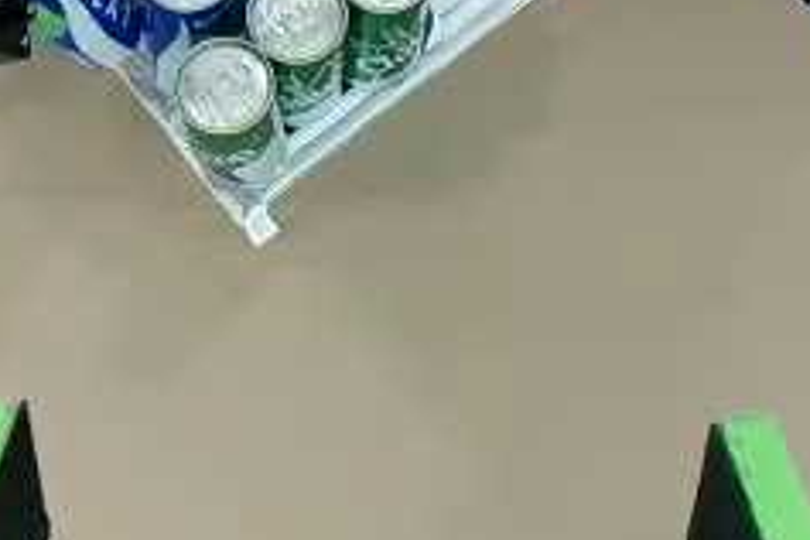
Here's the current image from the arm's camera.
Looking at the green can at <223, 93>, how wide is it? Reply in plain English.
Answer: Something like 5 centimetres.
